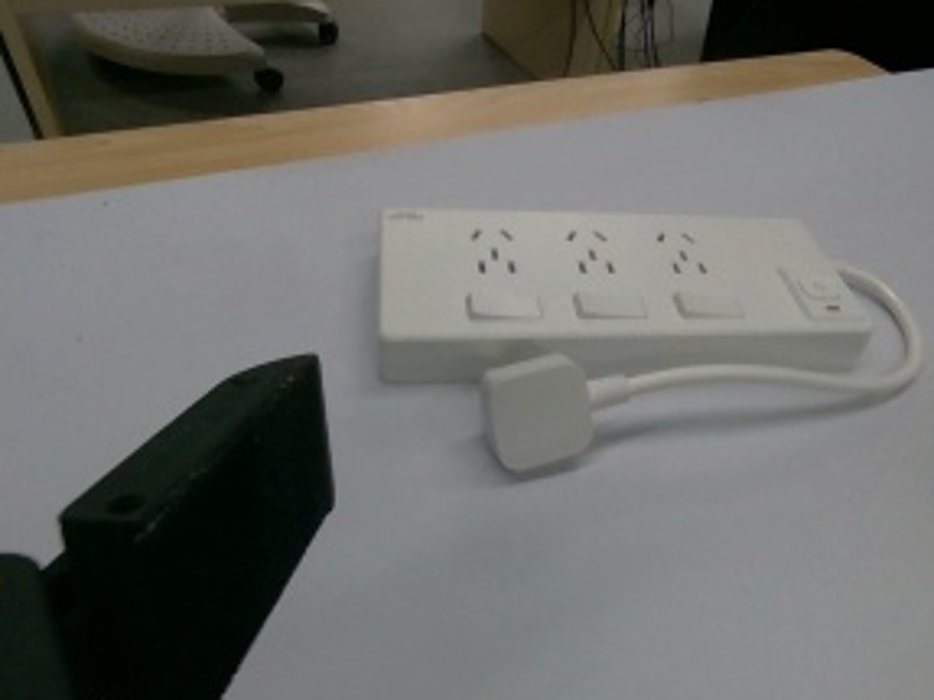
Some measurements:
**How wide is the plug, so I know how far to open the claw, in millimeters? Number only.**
36

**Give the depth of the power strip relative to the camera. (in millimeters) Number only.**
303

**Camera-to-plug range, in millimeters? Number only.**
246

